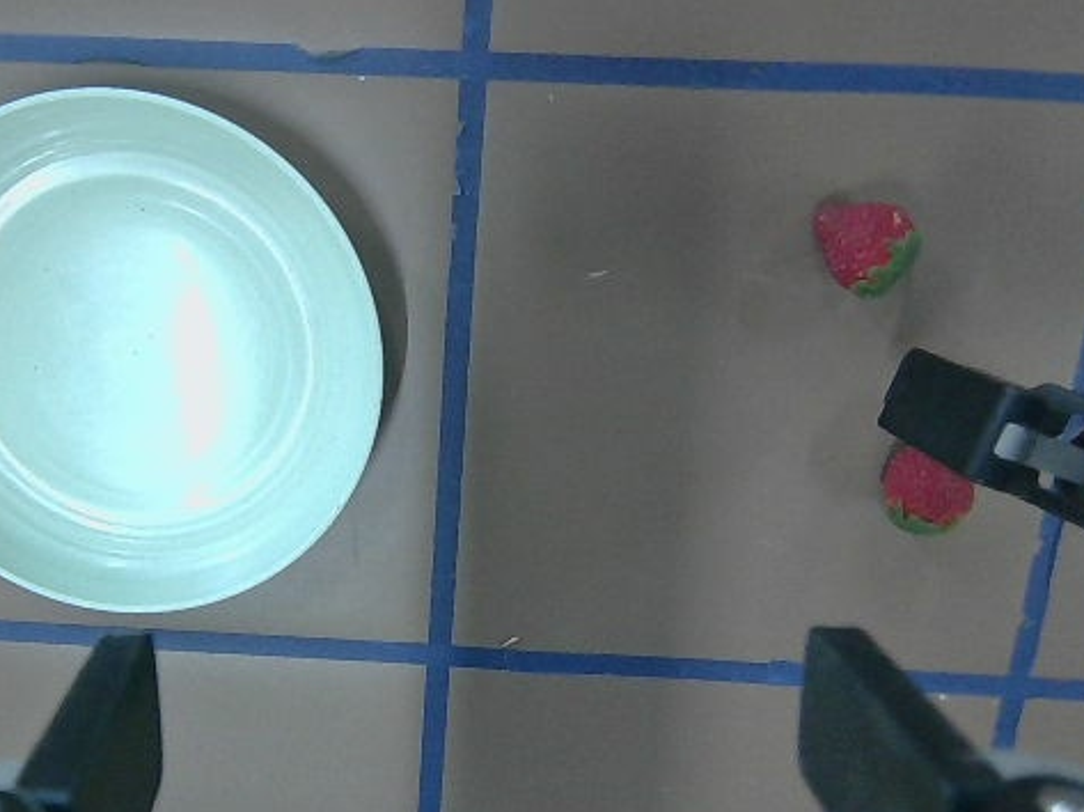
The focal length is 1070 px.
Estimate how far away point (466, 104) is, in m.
0.386
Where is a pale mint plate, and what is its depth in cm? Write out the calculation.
Location: (120, 349)
Opposite edges: (119, 90), (119, 609)
Span in pixels = 609 − 90 = 519 px
Real span ≈ 19.5 cm
Depth = focal length × real span ÷ span in pixels = 1070 × 19.5 ÷ 519 = 40.2 cm
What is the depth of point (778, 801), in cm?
45.9
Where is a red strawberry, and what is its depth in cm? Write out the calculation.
Location: (869, 237)
Opposite edges: (867, 203), (867, 294)
Span in pixels = 294 − 203 = 91 px
Real span ≈ 3.2 cm
Depth = focal length × real span ÷ span in pixels = 1070 × 3.2 ÷ 91 = 37.6 cm
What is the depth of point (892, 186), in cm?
38.7
